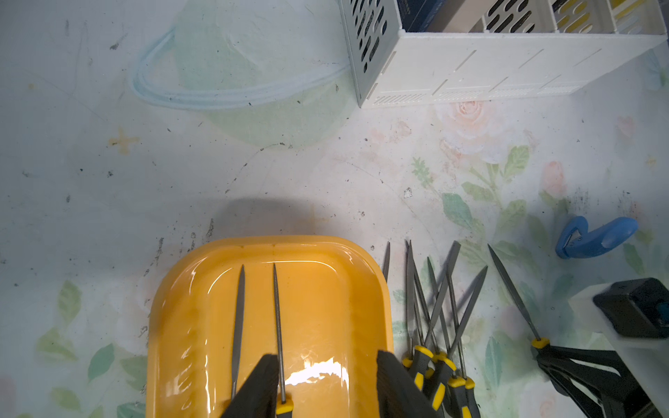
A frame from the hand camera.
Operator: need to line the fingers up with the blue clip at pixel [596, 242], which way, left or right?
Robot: right
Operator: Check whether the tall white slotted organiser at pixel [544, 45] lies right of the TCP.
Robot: yep
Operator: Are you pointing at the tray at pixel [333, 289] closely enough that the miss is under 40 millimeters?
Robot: nope
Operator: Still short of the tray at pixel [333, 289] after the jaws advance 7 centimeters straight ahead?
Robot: yep
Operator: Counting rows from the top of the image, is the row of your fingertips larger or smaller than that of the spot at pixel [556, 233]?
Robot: larger
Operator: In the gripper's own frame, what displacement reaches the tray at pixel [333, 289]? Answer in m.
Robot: 0.006 meters right; 0.075 meters down; 0.122 meters forward
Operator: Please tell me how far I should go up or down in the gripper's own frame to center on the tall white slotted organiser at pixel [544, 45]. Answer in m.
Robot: 0.129 meters up
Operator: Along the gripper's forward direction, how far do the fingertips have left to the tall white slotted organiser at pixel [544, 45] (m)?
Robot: 0.208 meters
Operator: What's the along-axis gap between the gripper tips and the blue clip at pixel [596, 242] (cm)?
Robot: 17.2 centimeters
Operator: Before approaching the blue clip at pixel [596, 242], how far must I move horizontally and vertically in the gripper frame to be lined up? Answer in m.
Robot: 0.315 meters right; 0.053 meters down
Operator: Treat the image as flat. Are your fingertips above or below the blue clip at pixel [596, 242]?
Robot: below
